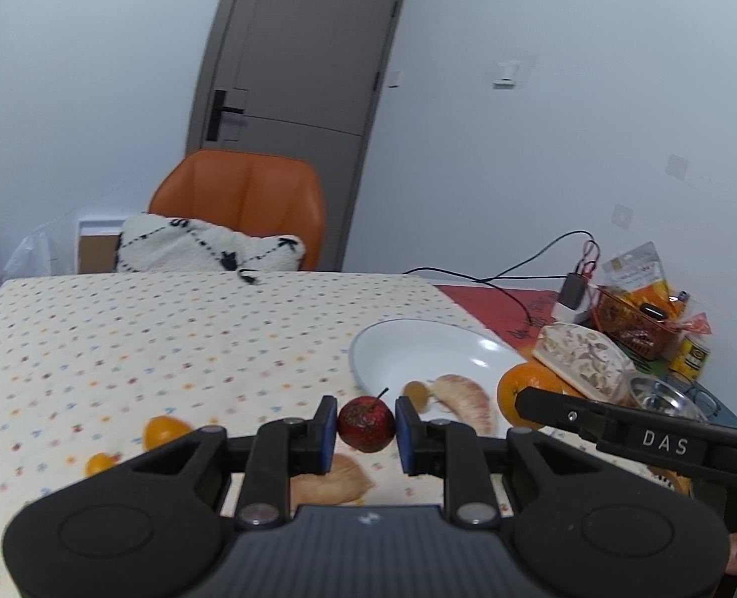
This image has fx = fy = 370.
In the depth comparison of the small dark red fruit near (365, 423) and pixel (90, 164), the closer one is the small dark red fruit near (365, 423).
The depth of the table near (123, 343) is 0.304 m.
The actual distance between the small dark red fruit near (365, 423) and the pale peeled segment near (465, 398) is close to 0.211 m.
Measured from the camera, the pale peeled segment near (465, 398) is 0.317 m away.
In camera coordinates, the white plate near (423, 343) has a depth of 0.398 m.
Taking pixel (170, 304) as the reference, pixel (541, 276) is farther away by 0.578 m.
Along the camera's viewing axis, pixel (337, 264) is 2.005 m out.
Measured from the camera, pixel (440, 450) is 0.097 m away.
